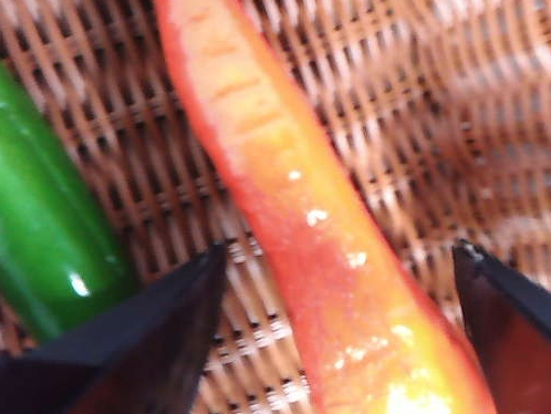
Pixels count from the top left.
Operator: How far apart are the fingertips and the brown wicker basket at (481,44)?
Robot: roughly 3 in
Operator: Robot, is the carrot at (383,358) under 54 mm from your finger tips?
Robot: yes
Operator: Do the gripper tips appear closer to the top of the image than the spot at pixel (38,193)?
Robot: no
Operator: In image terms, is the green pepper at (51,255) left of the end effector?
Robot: yes
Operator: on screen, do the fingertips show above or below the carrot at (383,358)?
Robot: above
